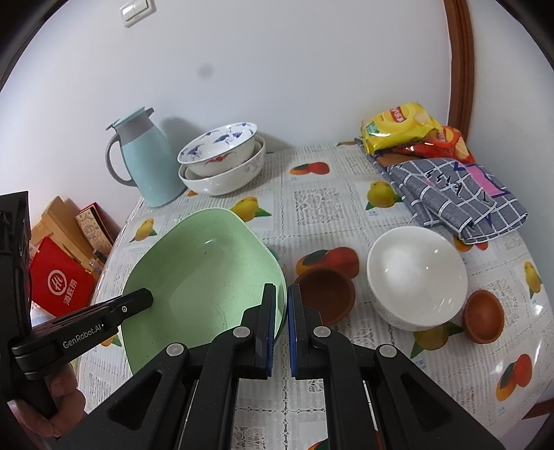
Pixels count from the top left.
[INFO] depth reading for the spot at (256, 198) (mm): 387
[INFO] Euclidean distance the spot at (256, 198) to the spot at (107, 245) (mm): 708
[INFO] shallower of the spot at (107, 245) and the spot at (126, 131): spot at (126, 131)
[INFO] camera range to the spot at (249, 64) (mm): 365
[INFO] distance camera to the spot at (141, 134) (mm): 345
[INFO] the spot at (112, 304) distance from viewpoint (mm): 121
[INFO] the spot at (305, 330) distance from lens (mm): 79
